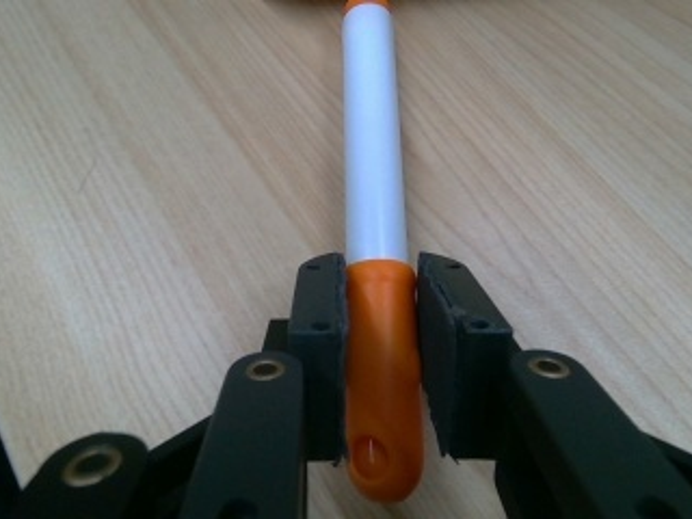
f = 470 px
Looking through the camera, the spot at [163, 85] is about 141 millimeters away.
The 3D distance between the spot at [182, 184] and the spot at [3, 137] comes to 57 millimeters.
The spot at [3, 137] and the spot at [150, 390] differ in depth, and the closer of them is the spot at [150, 390].
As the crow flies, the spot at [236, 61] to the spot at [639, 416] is 144 millimeters.
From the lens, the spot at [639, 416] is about 105 millimeters away.
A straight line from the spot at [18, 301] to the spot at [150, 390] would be 42 millimeters long.
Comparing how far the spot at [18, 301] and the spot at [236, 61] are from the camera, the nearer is the spot at [18, 301].
